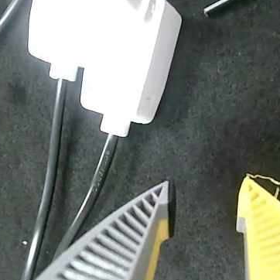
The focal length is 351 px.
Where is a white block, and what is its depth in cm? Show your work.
Pixel: (106, 35)
Opposite edges: (27, 43), (174, 49)
Size in the image = sqrt((174 - 27)**2 + (49 - 43)**2) = 147 px
Actual size ~ 6.2 cm
Distance = focal length * actual size / size in the image = 351 * 6.2 / 147 = 14.8 cm
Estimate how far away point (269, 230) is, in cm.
10.3
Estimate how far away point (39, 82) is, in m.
0.17
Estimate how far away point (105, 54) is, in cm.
14.1
